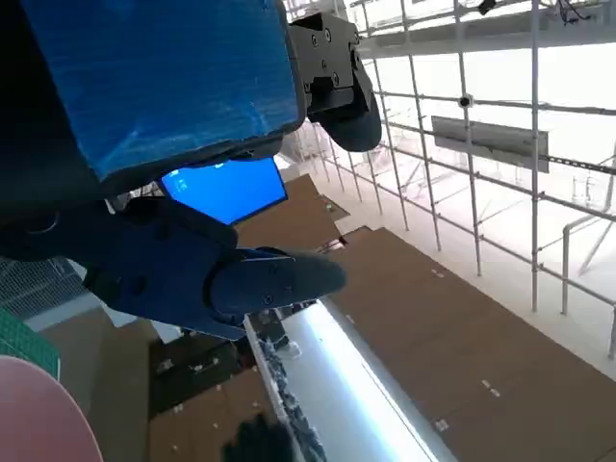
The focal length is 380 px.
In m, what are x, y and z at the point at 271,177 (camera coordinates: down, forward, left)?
(-0.165, 1.117, 0.102)

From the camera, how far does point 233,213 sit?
1.104 meters

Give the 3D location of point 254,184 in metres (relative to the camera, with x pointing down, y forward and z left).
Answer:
(-0.143, 1.103, 0.152)

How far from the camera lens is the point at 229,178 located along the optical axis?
1062 millimetres

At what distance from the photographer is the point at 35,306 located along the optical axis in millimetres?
1130

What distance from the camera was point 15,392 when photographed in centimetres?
27.9

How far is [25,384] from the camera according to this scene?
0.283 m

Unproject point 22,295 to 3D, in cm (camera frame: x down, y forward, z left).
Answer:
(19.2, 114.3, 86.9)

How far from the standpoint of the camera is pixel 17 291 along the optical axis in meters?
1.149

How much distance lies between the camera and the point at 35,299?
3.735 feet

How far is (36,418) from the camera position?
28.5cm

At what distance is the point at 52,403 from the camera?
0.956ft
